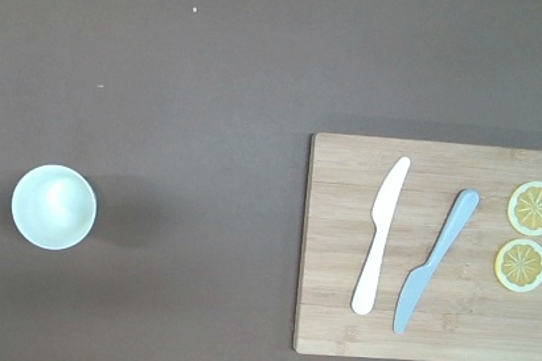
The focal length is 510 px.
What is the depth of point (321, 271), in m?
0.546
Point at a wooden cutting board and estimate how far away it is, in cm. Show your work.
Location: (471, 319)
Opposite edges: (443, 360), (461, 144)
Size in the image = sqrt((461 - 443)^2 + (360 - 144)^2) = 217 px
Real size: about 23.6 cm
Distance from the camera = focal length * real size / size in the image = 510 * 23.6 / 217 = 55.5 cm
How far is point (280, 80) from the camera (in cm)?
54.2
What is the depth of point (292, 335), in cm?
56.2
